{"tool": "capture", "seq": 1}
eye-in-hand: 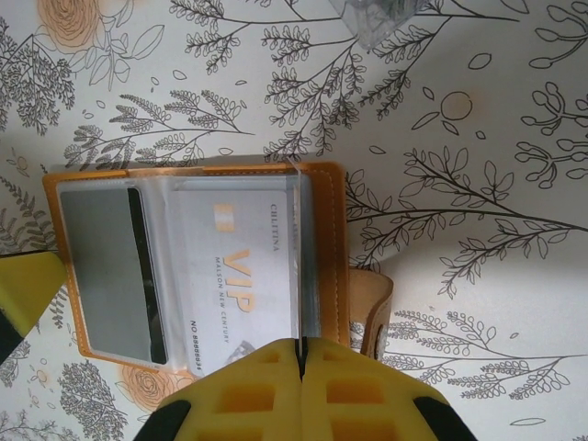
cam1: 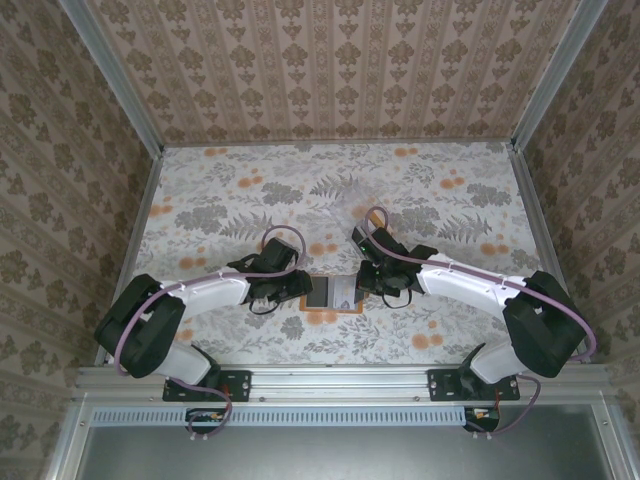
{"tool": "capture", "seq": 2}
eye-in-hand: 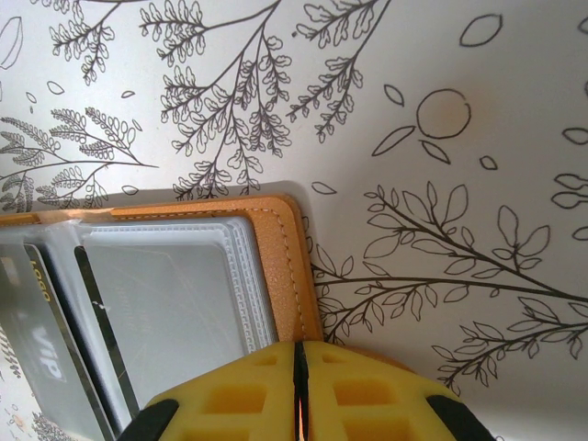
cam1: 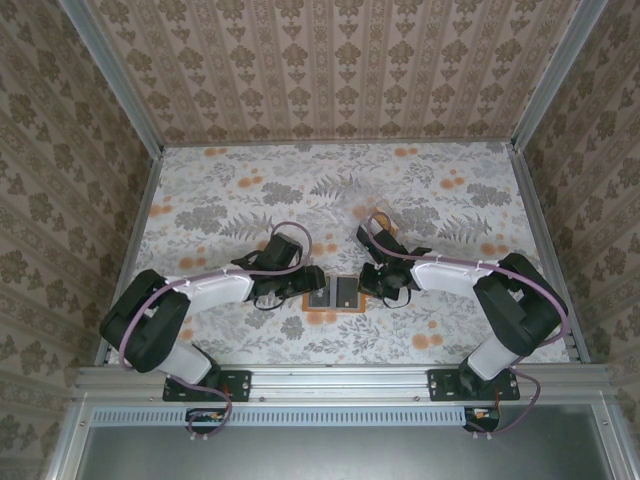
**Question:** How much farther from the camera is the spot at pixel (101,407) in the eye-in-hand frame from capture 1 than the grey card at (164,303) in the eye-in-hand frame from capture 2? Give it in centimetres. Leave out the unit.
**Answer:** 12.0

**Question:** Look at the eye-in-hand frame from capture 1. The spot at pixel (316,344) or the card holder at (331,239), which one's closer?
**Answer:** spot at pixel (316,344)

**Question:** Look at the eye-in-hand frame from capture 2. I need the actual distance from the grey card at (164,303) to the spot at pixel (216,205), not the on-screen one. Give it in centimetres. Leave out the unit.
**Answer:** 3.5

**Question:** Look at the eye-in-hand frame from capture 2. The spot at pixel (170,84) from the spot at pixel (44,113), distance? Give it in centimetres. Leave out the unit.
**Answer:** 5.4

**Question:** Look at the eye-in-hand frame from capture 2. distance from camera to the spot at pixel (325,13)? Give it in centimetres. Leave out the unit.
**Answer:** 6.6

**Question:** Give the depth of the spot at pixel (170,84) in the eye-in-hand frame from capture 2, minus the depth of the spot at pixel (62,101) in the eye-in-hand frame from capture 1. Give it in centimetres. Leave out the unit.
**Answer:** -8.9

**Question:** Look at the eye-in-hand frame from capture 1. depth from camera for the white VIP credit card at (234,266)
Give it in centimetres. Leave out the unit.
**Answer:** 14.4

